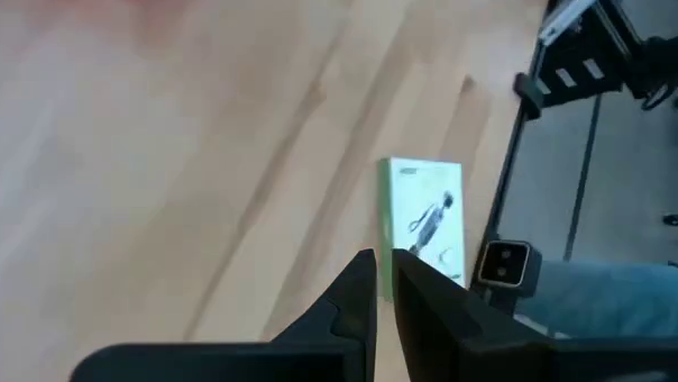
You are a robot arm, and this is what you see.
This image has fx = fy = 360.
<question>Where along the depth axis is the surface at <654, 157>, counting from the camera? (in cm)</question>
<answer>I'd say 267.5 cm.</answer>
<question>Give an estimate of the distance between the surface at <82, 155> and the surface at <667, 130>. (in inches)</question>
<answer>Around 152.0 in.</answer>
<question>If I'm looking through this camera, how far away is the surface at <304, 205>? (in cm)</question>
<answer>The camera is 26.7 cm from the surface at <304, 205>.</answer>
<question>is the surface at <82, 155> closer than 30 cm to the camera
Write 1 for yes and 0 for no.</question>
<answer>1</answer>
